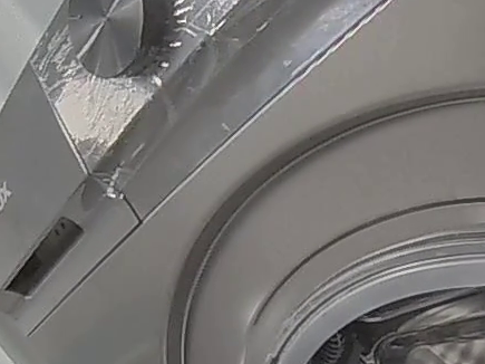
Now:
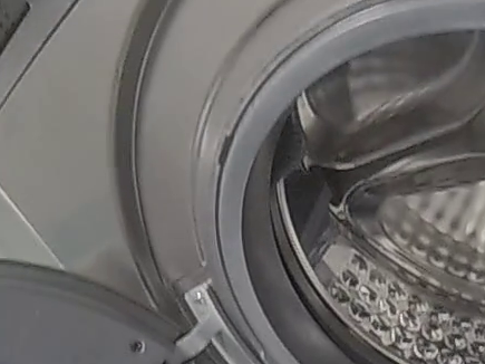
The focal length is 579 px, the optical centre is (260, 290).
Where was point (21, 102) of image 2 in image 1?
[77, 306]
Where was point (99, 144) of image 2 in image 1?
[152, 351]
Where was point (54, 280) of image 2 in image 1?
out of view
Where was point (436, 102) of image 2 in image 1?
hidden
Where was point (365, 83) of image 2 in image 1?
hidden
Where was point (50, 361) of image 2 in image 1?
out of view
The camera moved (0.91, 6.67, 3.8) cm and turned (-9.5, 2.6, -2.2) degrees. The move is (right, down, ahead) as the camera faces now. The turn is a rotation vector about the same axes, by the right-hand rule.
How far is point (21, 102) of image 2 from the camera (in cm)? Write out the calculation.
Match in image 1: (77, 306)
Lens distortion: too large to triangulate
Depth ≈ 36.5 cm
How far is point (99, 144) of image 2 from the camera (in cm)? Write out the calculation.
Match in image 1: (152, 351)
Lens distortion: too large to triangulate
Depth ≈ 35.9 cm
